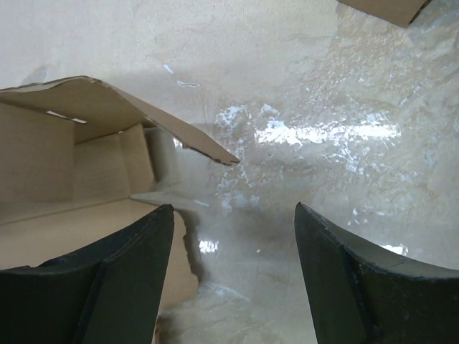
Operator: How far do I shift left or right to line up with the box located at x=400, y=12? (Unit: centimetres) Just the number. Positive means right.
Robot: +9.5
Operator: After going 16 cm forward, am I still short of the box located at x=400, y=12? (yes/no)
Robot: No.
